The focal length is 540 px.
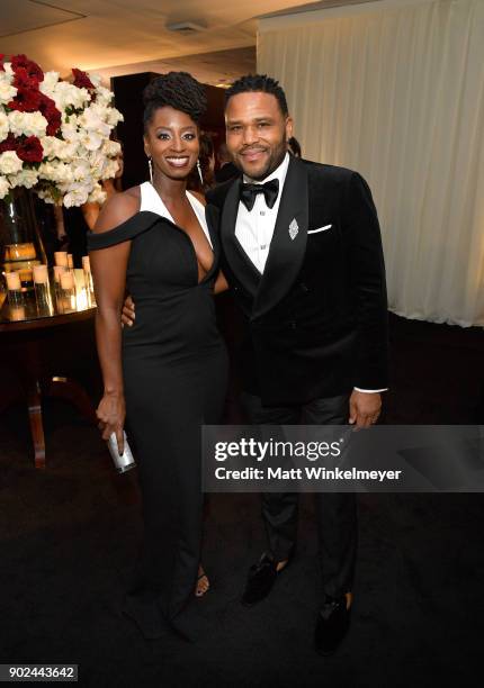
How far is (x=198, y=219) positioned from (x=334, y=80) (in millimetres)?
5695

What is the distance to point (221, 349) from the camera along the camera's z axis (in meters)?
1.89

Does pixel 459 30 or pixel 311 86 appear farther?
pixel 311 86

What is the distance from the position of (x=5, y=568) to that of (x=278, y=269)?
5.79 feet

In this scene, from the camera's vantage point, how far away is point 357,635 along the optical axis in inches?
77.8

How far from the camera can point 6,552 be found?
2.43 metres

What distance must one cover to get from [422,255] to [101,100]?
4.61 m

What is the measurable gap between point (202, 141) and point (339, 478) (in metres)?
1.35

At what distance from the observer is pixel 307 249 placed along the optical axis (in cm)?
171

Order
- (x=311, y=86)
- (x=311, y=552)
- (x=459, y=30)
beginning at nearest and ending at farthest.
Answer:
(x=311, y=552)
(x=459, y=30)
(x=311, y=86)

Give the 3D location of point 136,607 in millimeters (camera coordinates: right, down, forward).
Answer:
(-392, 983, 2012)

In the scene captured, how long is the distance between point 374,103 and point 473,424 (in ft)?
14.1

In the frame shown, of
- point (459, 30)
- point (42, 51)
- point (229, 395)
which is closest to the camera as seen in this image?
point (229, 395)

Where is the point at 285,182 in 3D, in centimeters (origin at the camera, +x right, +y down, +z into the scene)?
(14, -52, 174)

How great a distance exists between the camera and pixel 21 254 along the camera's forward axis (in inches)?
114

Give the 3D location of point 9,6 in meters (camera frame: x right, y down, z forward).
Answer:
(-2.73, -3.97, 6.34)

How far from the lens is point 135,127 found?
8000 millimetres

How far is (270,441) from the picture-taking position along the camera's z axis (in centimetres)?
204

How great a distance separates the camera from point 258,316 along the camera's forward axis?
1.80 m

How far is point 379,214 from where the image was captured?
6.64m

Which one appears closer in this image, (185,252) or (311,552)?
(185,252)

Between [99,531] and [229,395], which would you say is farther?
[229,395]

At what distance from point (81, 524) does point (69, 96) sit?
81.5 inches
